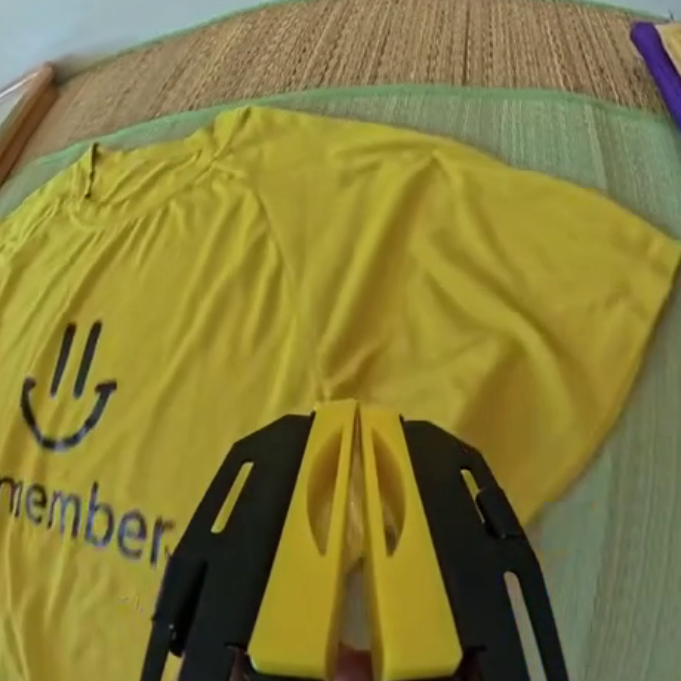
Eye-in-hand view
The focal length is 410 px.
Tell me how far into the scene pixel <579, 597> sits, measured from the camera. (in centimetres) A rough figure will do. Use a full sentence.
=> From the lens, pixel <579, 597> is about 19 cm away.
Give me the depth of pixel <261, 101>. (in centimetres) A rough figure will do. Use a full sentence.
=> Pixel <261, 101> appears at a camera distance of 45 cm.
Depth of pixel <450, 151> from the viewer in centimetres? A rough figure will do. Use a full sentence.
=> The camera is separated from pixel <450, 151> by 35 cm.
